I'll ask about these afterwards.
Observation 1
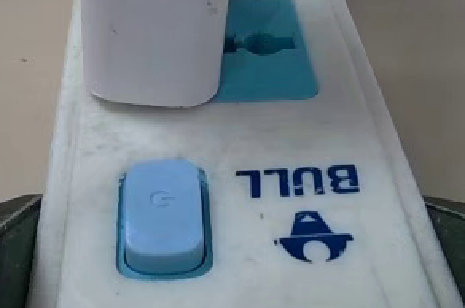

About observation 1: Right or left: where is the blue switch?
left
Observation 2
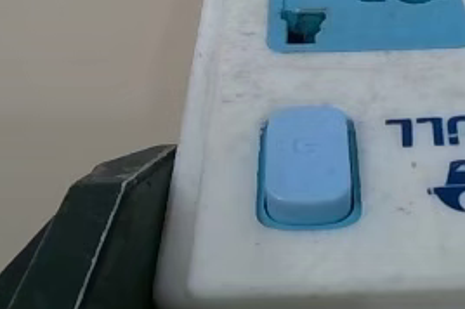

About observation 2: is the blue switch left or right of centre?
right
